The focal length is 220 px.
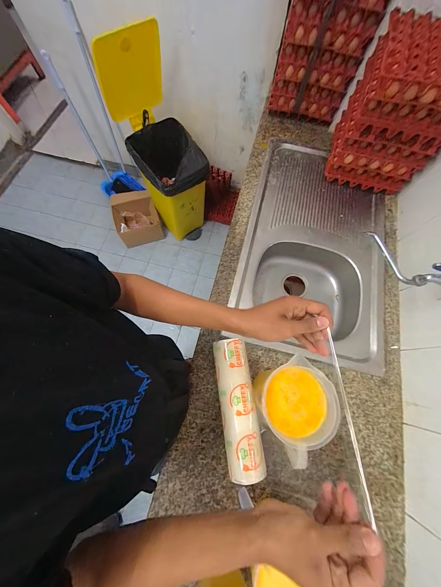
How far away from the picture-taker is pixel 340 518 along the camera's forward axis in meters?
0.257

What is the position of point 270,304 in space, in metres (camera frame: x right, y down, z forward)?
(0.076, 0.016, 0.329)

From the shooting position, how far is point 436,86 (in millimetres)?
539

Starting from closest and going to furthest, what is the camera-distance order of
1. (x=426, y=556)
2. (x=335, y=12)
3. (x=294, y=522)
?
(x=294, y=522) < (x=426, y=556) < (x=335, y=12)

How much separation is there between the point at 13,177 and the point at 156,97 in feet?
5.834

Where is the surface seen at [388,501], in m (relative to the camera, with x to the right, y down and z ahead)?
(0.421, 0.522, 0.541)

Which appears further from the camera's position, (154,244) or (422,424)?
(154,244)

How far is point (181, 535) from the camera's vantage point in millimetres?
291

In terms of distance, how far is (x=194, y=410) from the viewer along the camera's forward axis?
592 mm

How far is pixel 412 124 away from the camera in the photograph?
24.64 inches

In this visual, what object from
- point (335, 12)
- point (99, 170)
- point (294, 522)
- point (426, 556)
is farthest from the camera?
point (99, 170)

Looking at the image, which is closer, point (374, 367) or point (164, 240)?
point (374, 367)

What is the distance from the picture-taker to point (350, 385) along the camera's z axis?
24.69 inches

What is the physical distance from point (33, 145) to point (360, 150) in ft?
8.886

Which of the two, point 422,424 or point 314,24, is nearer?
point 422,424

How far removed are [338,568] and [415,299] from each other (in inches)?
27.07

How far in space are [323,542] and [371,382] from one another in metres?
0.523

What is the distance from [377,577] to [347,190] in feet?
3.292

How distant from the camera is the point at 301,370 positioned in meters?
0.475

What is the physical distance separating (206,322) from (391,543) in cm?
72.1

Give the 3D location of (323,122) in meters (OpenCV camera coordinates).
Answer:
(0.443, -0.736, 0.926)

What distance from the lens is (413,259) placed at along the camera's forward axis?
27.74 inches

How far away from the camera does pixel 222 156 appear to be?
4.998 feet
